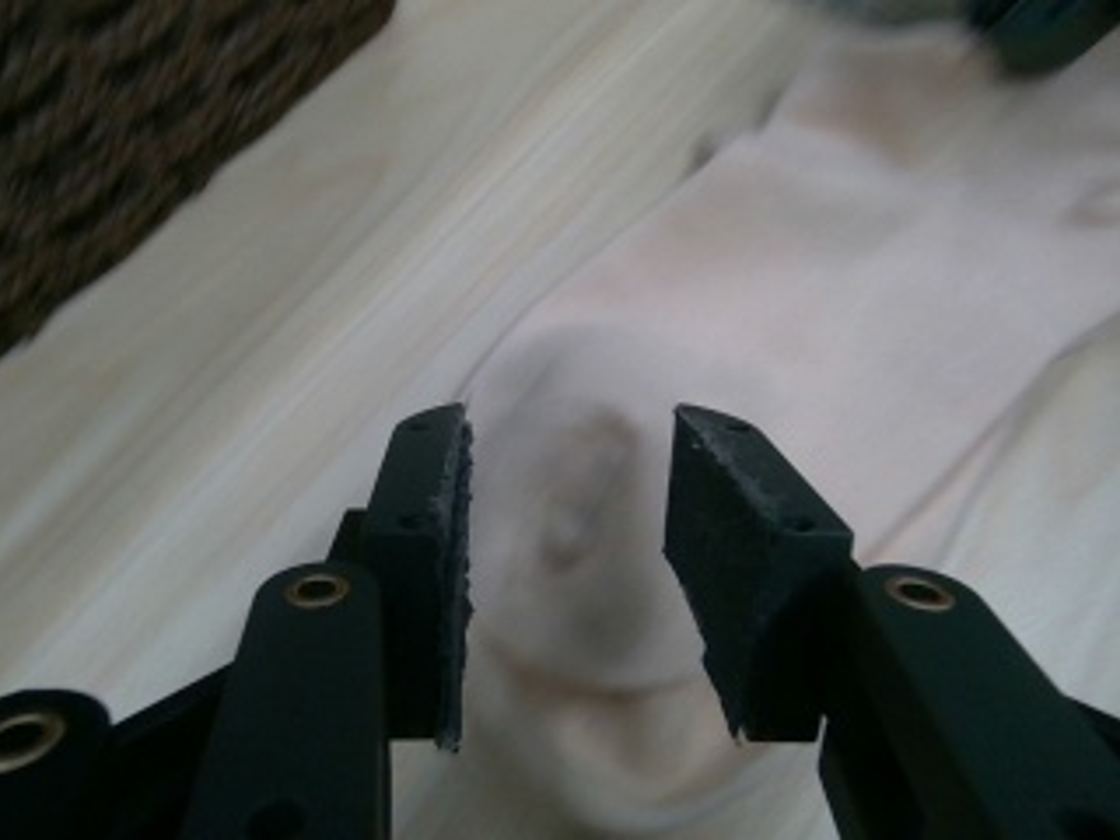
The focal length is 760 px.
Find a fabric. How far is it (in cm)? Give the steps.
Location: (950, 211)
Edge pixels: (639, 224), (963, 492)
Size in the image = sqrt((963 - 639)**2 + (492 - 224)**2) = 420 px
Real size ~ 8.7 cm
Distance = focal length * real size / size in the image = 760 * 8.7 / 420 = 15.7 cm
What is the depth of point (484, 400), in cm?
15.2
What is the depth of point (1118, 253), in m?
0.170
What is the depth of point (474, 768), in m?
0.126
